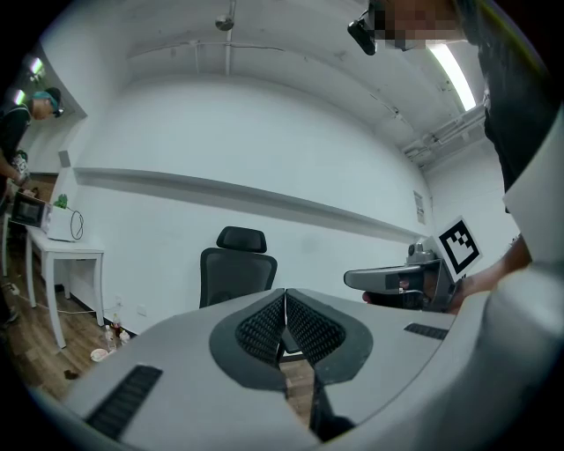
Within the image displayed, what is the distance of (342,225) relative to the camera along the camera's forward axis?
123.8cm

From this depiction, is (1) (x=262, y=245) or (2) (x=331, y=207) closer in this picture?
(1) (x=262, y=245)

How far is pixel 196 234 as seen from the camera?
0.865 m

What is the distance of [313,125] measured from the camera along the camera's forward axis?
1202mm

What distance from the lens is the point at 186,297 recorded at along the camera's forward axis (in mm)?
758

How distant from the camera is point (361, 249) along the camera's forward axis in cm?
125.4

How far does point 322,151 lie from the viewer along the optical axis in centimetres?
115.1

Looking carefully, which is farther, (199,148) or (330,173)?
(330,173)

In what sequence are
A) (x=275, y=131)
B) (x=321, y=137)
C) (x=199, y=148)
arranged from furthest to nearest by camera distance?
(x=321, y=137)
(x=275, y=131)
(x=199, y=148)

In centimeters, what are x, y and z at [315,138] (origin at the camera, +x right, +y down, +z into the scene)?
(32.1, -85.6, 116.1)

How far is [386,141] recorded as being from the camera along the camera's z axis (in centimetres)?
167.4

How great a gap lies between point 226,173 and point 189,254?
631 millimetres

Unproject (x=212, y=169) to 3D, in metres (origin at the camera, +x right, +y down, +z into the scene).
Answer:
(-0.493, -0.392, 0.837)

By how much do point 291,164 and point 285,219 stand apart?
1.500ft

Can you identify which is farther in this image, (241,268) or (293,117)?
(293,117)

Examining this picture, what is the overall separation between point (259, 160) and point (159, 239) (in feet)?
3.150

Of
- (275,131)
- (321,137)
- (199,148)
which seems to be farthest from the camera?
(321,137)

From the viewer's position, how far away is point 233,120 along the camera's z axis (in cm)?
95.7

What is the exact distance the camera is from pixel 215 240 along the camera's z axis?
2.950 ft

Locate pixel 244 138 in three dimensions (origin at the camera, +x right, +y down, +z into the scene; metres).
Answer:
(-0.311, -0.706, 0.952)

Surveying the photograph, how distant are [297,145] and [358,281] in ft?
3.967

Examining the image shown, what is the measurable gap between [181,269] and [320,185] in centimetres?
125.1

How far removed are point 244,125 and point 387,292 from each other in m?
1.357
